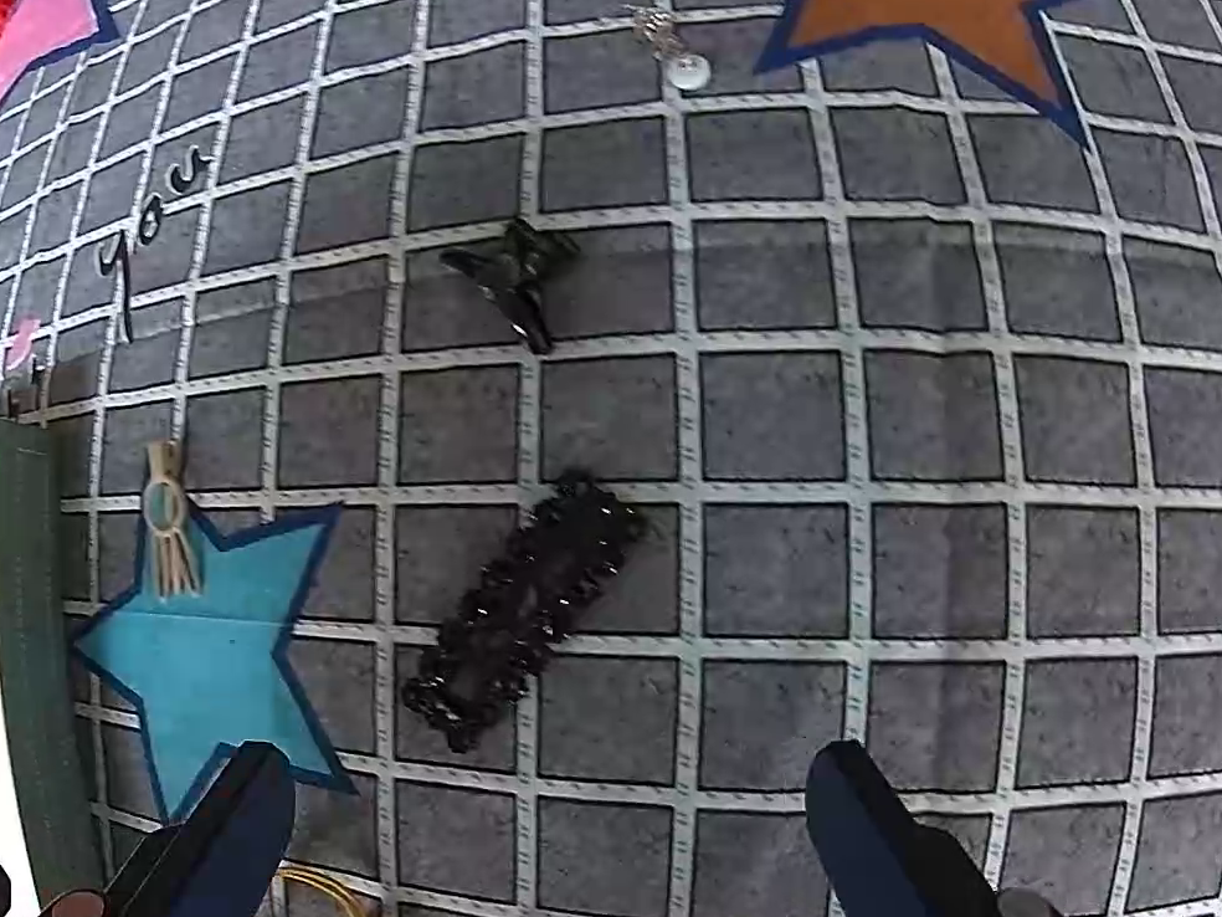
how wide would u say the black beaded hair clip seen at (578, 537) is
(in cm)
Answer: I'd estimate 2.6 centimeters.
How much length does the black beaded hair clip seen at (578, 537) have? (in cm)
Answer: Estimated 7.8 centimeters.
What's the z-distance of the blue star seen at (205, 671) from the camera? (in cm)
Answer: Maybe 23.2 centimeters.
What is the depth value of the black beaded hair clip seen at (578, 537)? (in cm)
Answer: 19.4 centimeters from the camera.
